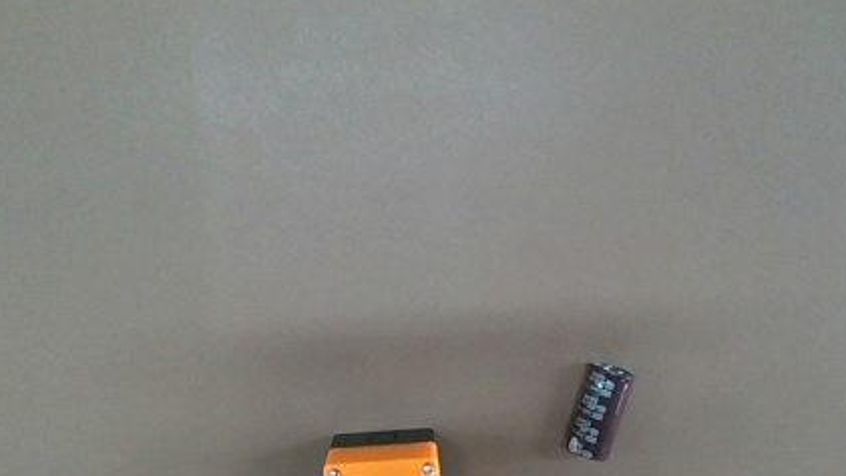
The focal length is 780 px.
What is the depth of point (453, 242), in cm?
51.6
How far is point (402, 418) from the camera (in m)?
0.540
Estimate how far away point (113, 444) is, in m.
0.541
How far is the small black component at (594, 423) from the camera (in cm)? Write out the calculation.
Physical size ≈ 6.3 cm
Endpoints: (584, 456), (612, 366)
Size in the image = √((612 − 584)² + (456 − 366)²) = 94 px
Depth = focal length × physical size / size in the image = 780 × 6.3 / 94 = 52.3 cm
